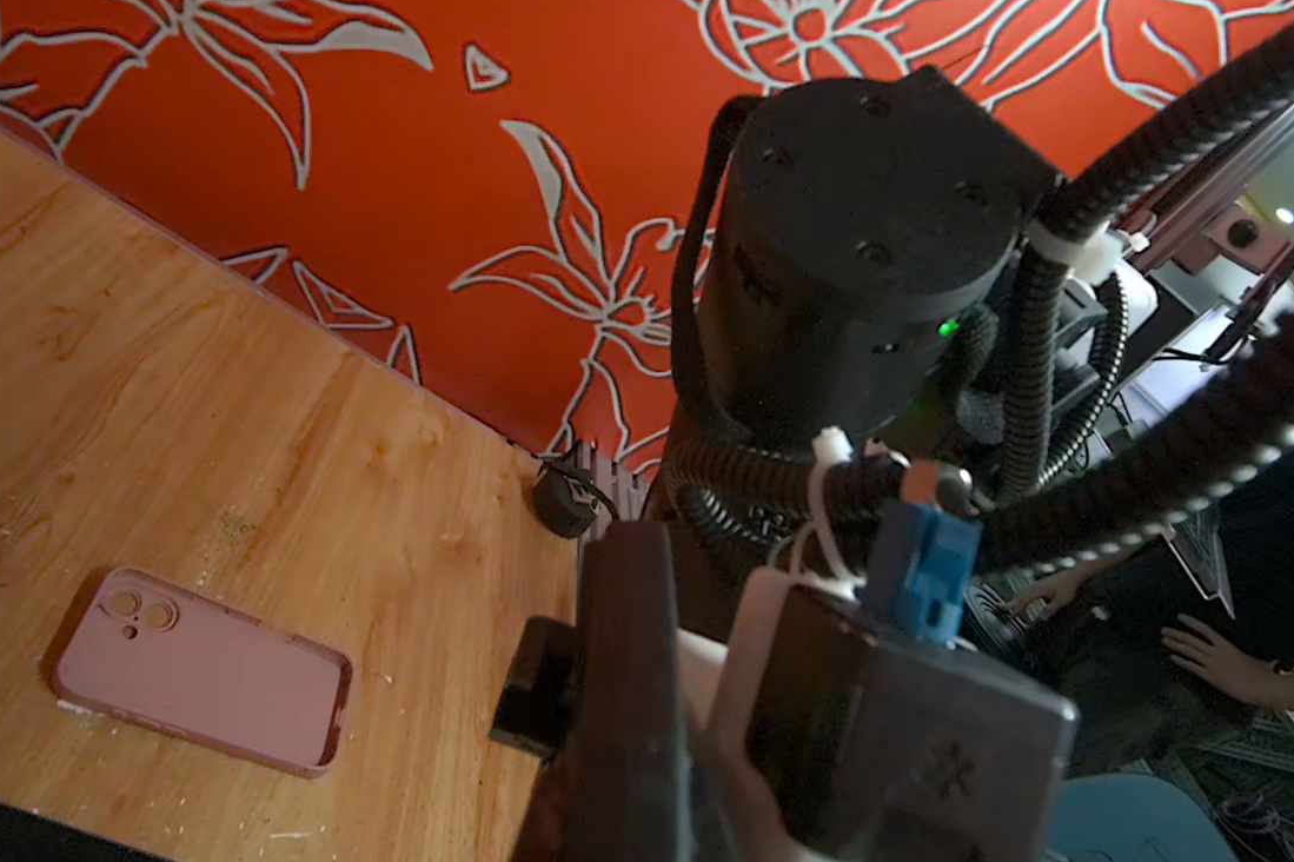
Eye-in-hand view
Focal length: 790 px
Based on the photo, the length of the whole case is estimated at 0.155 m.
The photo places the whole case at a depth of 0.437 m.
